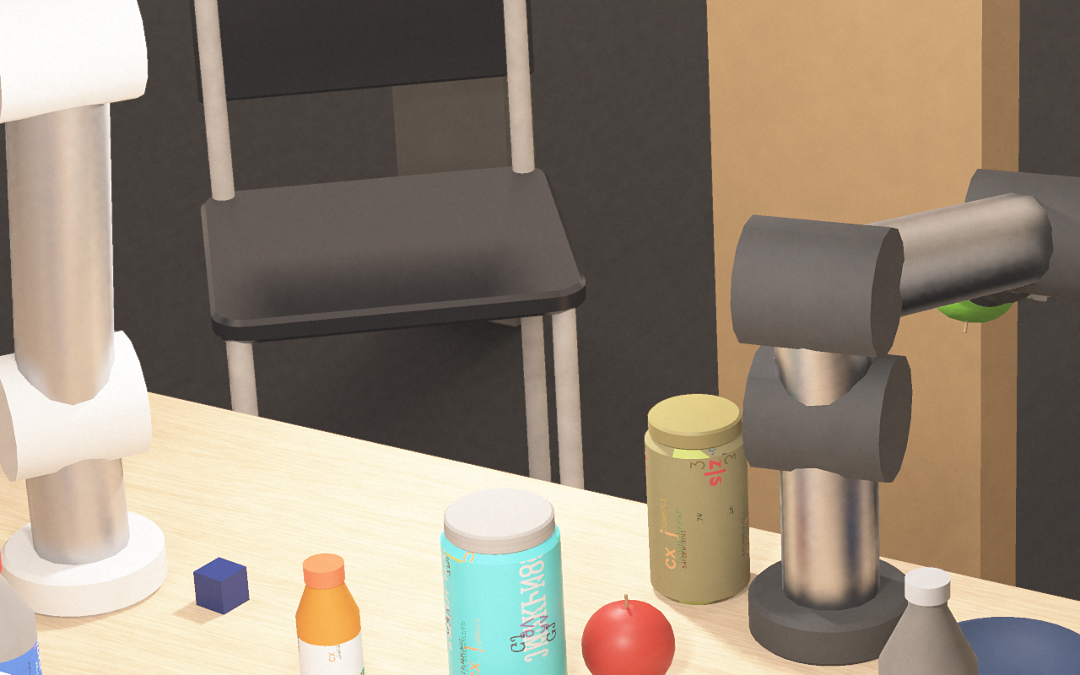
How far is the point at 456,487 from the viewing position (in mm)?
2934

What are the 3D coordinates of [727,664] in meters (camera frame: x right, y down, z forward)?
(0.141, 0.245, 2.640)

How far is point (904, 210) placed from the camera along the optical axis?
3.658 m

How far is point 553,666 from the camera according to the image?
2.571 metres

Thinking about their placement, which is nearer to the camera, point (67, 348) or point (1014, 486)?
point (67, 348)

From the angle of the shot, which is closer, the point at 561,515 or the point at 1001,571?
the point at 561,515

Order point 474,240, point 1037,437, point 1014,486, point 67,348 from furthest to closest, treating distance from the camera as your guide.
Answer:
1. point 1037,437
2. point 474,240
3. point 1014,486
4. point 67,348

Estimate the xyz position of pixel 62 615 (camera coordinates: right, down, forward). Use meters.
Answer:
(-0.373, 0.217, 2.752)

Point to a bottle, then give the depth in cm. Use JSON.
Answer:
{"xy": [328, 620], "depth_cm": 252.3}

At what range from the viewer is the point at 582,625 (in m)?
2.706

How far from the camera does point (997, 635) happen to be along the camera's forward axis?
261.1 cm

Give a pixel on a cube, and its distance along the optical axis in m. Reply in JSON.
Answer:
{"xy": [221, 585], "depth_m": 2.739}

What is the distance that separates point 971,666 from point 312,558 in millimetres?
498

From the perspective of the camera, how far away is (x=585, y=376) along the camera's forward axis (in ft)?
16.307

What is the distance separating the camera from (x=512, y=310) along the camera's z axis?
4.092 m

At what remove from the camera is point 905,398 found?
261.4cm

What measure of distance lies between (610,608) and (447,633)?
0.123 meters

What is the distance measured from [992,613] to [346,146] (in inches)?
128.72

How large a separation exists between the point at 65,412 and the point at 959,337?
127.1 cm
